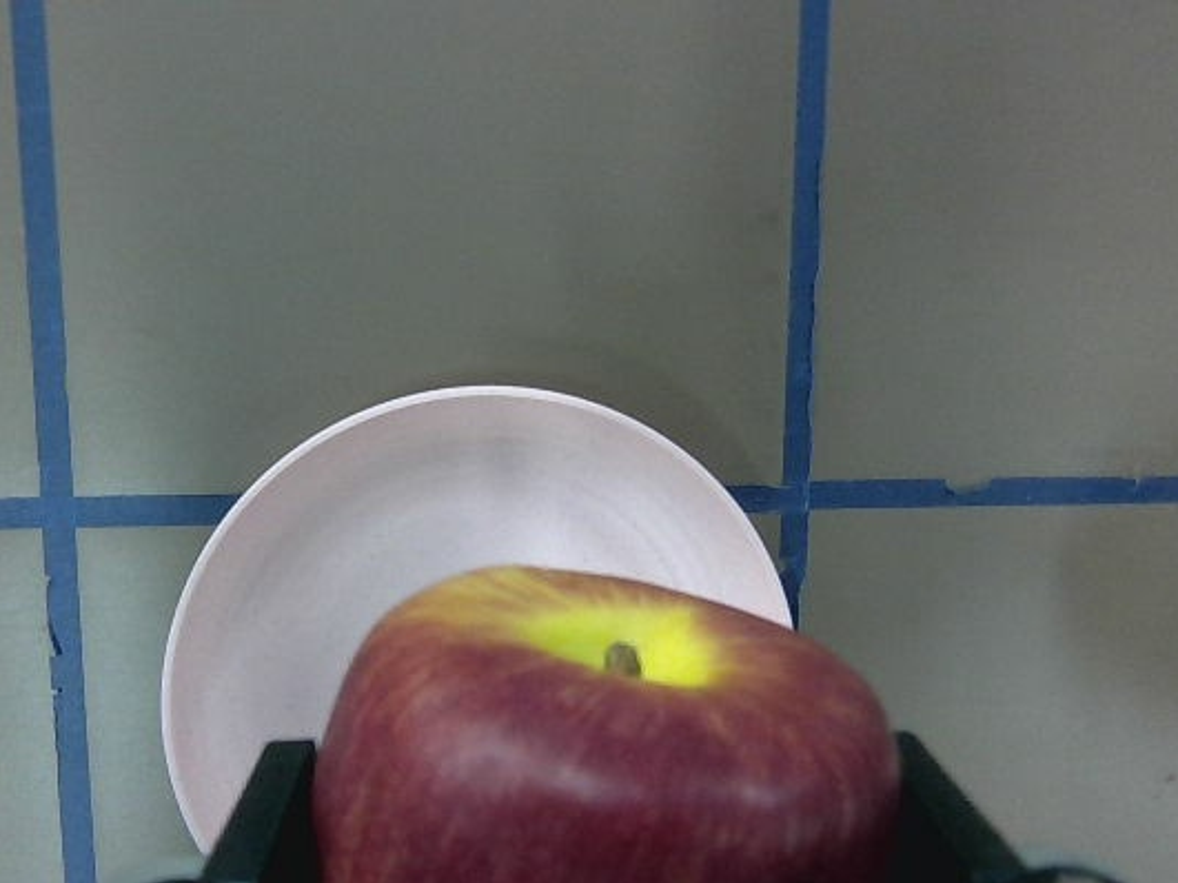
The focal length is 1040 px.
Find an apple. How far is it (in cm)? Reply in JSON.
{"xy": [606, 797], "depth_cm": 10.4}
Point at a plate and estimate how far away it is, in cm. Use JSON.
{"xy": [429, 486], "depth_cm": 32.8}
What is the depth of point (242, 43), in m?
0.310
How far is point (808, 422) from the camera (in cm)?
34.7
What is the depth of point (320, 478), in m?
0.312
